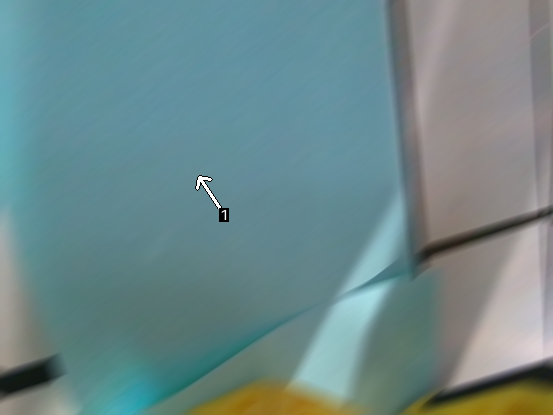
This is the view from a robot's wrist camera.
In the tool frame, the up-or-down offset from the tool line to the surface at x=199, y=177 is 5 cm up.
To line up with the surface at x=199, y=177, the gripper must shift left.
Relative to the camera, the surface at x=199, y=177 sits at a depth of 8 cm.
